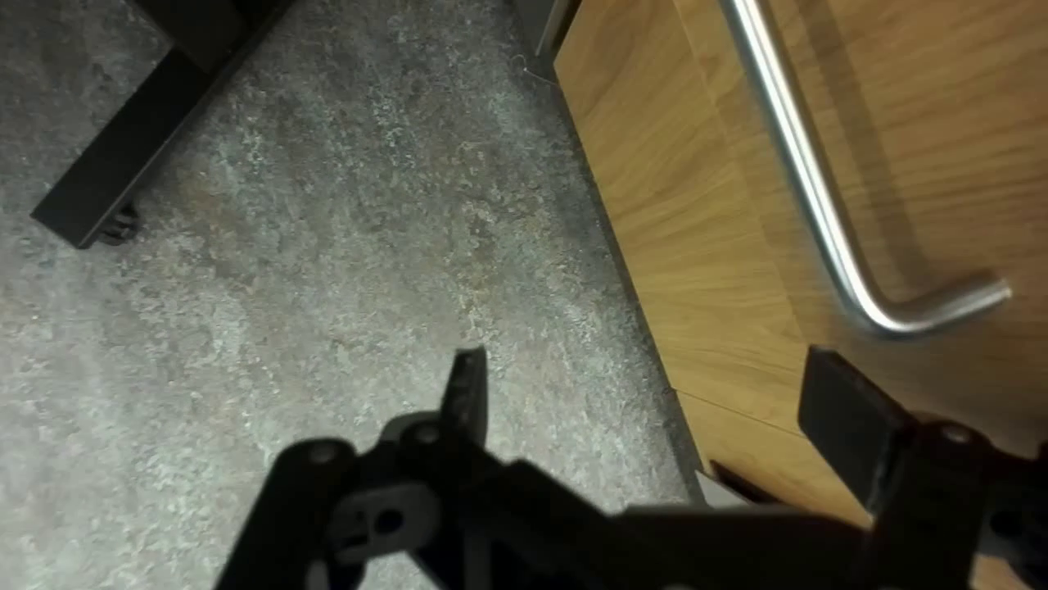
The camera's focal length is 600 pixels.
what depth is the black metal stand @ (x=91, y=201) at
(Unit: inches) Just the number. 28.8
